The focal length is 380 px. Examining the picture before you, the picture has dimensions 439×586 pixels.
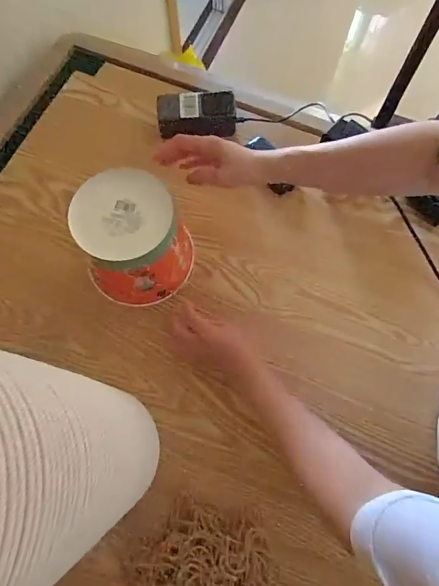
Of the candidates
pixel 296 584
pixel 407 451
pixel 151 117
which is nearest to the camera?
pixel 296 584

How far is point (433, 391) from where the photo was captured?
21.11 inches

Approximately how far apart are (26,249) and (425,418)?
25.15 inches

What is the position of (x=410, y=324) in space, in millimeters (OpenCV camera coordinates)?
(285, 47, 573)

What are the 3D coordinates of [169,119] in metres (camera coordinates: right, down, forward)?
(-0.081, -0.282, 0.626)

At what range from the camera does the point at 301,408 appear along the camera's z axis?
53.7 centimetres

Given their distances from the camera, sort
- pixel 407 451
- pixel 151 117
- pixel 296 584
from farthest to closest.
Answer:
pixel 151 117
pixel 407 451
pixel 296 584

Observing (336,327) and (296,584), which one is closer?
(296,584)

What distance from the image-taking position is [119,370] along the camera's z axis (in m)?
0.540

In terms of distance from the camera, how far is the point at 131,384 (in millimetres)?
535

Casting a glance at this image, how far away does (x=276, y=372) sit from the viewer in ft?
1.797

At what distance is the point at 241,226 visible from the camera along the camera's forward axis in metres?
0.618

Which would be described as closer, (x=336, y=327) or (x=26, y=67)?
(x=336, y=327)

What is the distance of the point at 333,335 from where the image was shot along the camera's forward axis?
0.565 metres

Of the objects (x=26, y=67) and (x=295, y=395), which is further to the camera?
(x=26, y=67)

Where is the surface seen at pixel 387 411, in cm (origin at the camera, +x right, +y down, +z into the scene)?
(23.2, 16.4, 53.1)

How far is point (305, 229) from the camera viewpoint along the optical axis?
61.9cm

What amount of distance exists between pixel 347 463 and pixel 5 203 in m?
0.654

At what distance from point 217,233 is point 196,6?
1.721m

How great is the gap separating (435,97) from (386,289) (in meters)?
0.811

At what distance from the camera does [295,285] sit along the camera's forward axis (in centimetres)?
58.9

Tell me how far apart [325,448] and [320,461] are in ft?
0.060

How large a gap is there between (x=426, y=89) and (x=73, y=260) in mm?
1062
